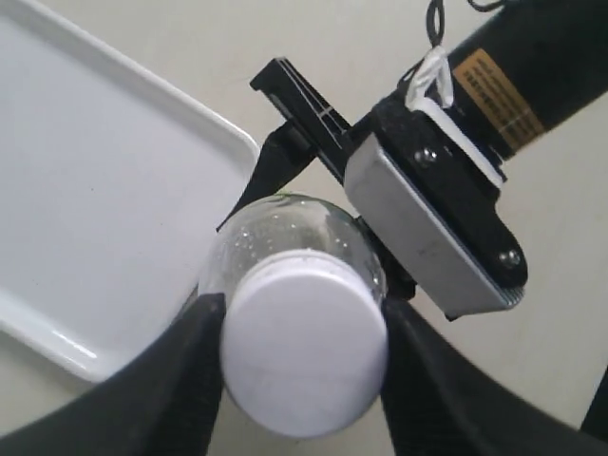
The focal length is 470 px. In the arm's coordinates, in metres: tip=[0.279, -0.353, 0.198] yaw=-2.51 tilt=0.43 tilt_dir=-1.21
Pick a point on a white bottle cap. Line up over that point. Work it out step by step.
White bottle cap: at (305, 351)
Where the gripper would land: (267, 266)
Error right in the picture ≈ -0.004 m
Error up in the picture ≈ 0.000 m
Picture right, in the arm's axes = (cos(yaw), sin(yaw)) = (cos(-2.51), sin(-2.51)) = (-0.807, -0.590)
Picture up, in the arm's axes = (-sin(yaw), cos(yaw)) = (0.590, -0.807)
Move = error right * picture right + error up * picture up = -0.004 * (-0.807, -0.590) + 0.000 * (0.590, -0.807) = (0.003, 0.002) m
Goal = tip + move = (0.279, -0.353) + (0.003, 0.002) = (0.282, -0.351) m
Distance to move = sqrt(0.003^2 + 0.002^2) = 0.004 m
Lined up before the move (within 0.02 m)? 0.004 < 0.02, so yes
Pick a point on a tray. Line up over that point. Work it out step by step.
Tray: at (95, 191)
Where the gripper would land: (267, 266)
Error right in the picture ≈ -0.119 m
Error up in the picture ≈ 0.054 m
Picture right, in the arm's axes = (cos(yaw), sin(yaw)) = (cos(-2.51), sin(-2.51)) = (-0.807, -0.590)
Picture up, in the arm's axes = (-sin(yaw), cos(yaw)) = (0.590, -0.807)
Move = error right * picture right + error up * picture up = -0.119 * (-0.807, -0.590) + 0.054 * (0.590, -0.807) = (0.128, 0.027) m
Goal = tip + move = (0.279, -0.353) + (0.128, 0.027) = (0.407, -0.326) m
Distance to move = sqrt(0.128^2 + 0.027^2) = 0.131 m
Lined up before the move (within 0.02 m)? 0.131 >= 0.02, so no
